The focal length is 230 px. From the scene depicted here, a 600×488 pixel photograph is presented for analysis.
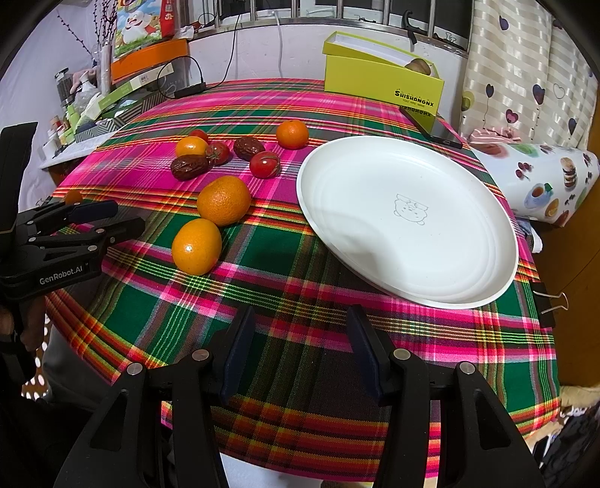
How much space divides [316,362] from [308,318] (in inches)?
1.00

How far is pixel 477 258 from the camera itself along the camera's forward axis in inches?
5.66

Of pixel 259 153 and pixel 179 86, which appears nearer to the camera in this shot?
pixel 259 153

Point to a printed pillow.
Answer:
[543,180]

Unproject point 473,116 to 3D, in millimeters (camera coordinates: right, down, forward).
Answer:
(519, -389, 463)

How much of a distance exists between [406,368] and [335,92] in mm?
561

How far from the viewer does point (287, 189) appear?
0.197 m

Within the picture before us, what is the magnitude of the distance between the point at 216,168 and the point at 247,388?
0.209 m

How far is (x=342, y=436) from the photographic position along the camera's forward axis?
81mm

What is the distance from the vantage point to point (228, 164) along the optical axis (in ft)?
0.753

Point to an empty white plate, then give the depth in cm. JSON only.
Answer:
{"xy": [406, 220], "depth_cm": 16.9}

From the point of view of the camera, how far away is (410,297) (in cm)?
10.1

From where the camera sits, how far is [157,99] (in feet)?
1.645

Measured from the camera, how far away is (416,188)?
197mm

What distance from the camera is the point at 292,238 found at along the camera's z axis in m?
0.162

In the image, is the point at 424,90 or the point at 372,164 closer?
the point at 372,164

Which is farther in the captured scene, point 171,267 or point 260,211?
point 260,211

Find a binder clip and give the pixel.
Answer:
(552, 302)

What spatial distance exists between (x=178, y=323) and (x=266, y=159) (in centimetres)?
15.3

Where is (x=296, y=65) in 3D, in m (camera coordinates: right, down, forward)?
(-0.011, -0.579, 0.582)
